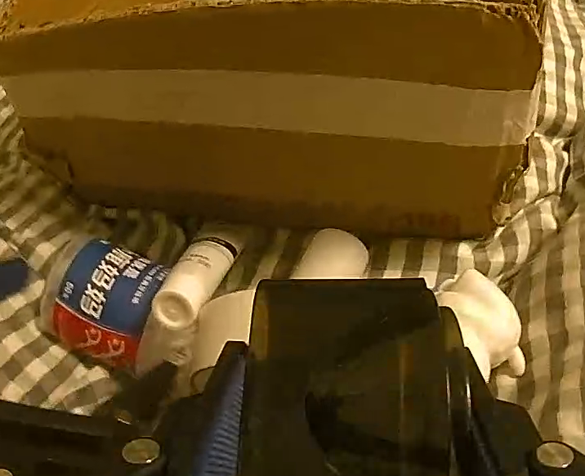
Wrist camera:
Prompt: Range to point [254, 79]?
1: 12.9 centimeters 2: 20.0 centimeters
Response: 2

Prompt: Range to point [3, 49]?
1: 8.3 centimeters 2: 34.1 centimeters 3: 13.3 centimeters 4: 21.3 centimeters
Response: 4

Prompt: Range to point [82, 290]?
1: 76.5 centimeters 2: 23.2 centimeters 3: 138.8 centimeters 4: 42.1 centimeters
Response: 2

Prompt: Range to point [134, 312]?
1: 4.5 centimeters 2: 23.0 centimeters 3: 13.3 centimeters 4: 7.7 centimeters
Response: 2

Prompt: Range to point [462, 380]?
1: 9.6 centimeters 2: 20.4 centimeters 3: 2.1 centimeters 4: 4.5 centimeters
Response: 1

Prompt: Range to point [431, 258]?
1: 84.5 centimeters 2: 14.3 centimeters 3: 25.8 centimeters 4: 46.7 centimeters
Response: 3

Prompt: What depth does the camera see point [507, 361] at?
1: 20.5 centimeters 2: 11.3 centimeters
Response: 1

